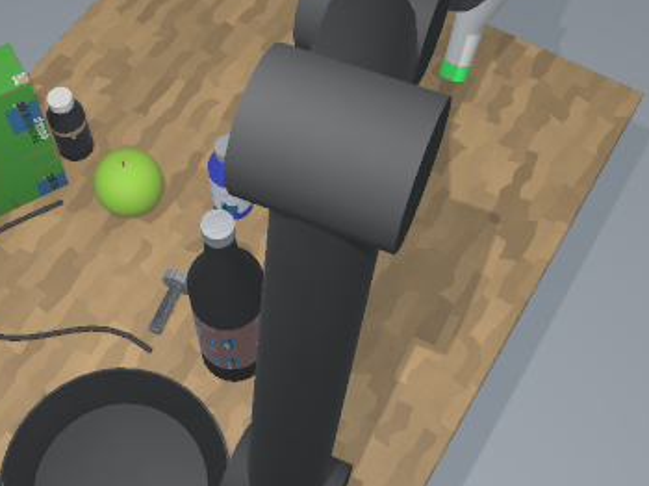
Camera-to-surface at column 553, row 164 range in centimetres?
125.3 centimetres

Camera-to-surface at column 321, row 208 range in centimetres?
50.5 centimetres

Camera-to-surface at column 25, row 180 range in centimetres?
116.5 centimetres

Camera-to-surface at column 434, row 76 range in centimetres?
131.1 centimetres

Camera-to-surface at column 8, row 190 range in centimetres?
116.2 centimetres

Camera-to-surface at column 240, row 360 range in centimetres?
105.6 centimetres

